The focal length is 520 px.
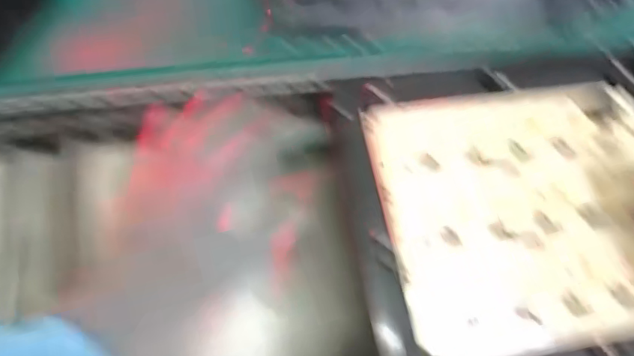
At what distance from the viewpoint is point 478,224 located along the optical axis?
14.03 inches

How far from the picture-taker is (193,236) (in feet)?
1.391

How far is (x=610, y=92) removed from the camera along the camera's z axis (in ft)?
1.304

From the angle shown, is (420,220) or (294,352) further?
(294,352)

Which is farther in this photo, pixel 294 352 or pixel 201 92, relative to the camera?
pixel 294 352

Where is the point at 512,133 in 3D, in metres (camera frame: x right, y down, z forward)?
(0.145, -0.034, 0.384)

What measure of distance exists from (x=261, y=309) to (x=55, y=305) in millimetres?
152

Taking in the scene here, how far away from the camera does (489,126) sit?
1.242 feet

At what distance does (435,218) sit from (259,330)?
0.556ft

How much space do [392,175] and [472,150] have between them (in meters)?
0.062

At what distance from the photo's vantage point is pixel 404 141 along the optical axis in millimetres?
371

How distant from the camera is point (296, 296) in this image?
42.7 cm

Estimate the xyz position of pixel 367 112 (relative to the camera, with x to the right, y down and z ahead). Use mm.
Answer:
(37, -48, 374)

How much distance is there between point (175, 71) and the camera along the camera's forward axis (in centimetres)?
36.8

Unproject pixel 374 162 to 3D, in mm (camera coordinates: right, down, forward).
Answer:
(40, -12, 362)

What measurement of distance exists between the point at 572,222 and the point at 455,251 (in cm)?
8.7

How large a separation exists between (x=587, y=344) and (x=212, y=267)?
0.268m

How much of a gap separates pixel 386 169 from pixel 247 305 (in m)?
0.161

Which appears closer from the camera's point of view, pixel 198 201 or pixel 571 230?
pixel 571 230

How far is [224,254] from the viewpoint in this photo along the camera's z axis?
42.8 cm

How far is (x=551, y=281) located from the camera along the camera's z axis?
0.348 meters
